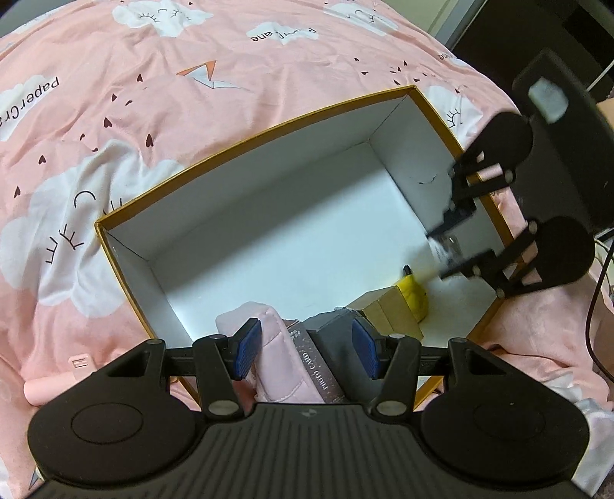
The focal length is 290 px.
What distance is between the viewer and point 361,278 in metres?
0.29

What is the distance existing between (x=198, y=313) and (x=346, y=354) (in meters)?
0.14

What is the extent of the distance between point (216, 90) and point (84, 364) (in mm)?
326

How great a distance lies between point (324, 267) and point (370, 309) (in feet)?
0.24

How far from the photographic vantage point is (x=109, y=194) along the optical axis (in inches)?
9.02

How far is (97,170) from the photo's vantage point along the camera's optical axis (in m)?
0.22

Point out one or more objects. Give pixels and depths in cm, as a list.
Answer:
- open box [123, 227]: 15.7 cm
- pink bedsheet [154, 96]: 25.9 cm
- tan cardboard box [392, 311]: 23.3 cm
- dark slim card box [319, 369]: 20.2 cm
- pink quilted pouch [276, 357]: 17.4 cm

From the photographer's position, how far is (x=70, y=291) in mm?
207

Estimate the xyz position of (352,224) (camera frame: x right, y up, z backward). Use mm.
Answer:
(47, 34, -301)

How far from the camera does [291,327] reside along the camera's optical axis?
8.24 inches

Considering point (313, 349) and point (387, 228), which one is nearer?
point (313, 349)

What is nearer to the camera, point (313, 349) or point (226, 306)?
point (313, 349)

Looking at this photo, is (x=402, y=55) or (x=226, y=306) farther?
(x=402, y=55)

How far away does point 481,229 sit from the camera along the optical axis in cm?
24.5

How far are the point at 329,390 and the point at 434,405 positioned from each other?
158 mm

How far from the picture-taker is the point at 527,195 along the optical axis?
0.14 meters

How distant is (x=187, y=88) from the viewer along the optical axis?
28.1 cm

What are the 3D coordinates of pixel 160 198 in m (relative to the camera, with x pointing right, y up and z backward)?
(-0.095, 0.037, -0.162)
